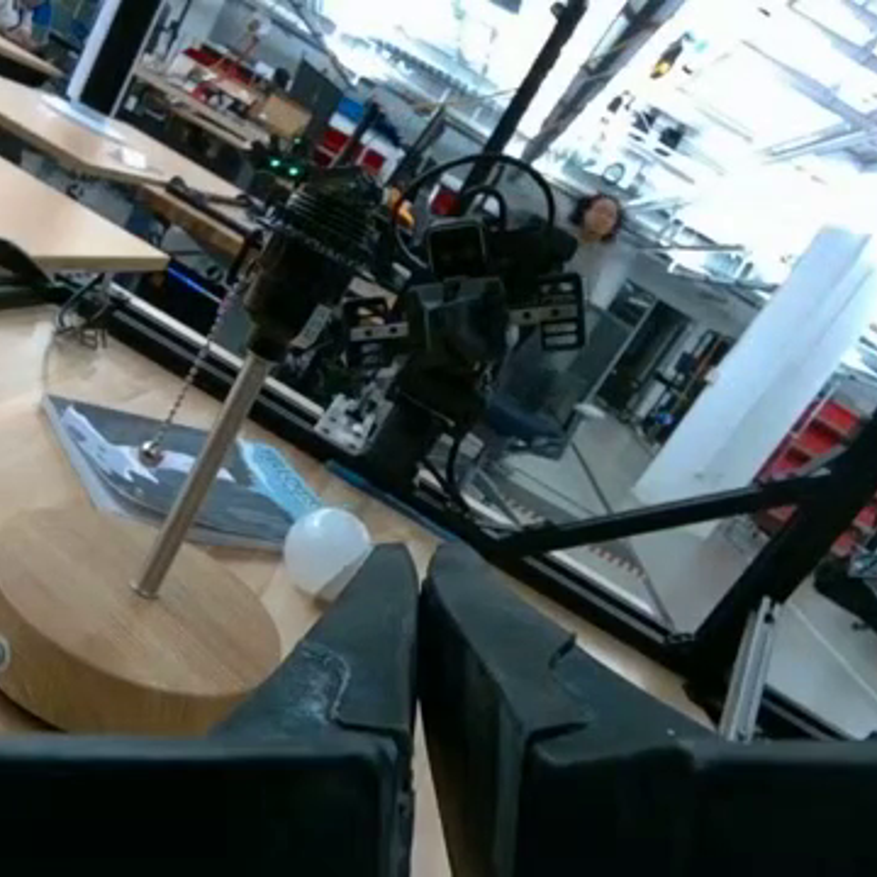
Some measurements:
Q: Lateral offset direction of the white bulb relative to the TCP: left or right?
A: Left.
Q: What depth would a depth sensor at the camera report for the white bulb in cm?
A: 51.3 cm.
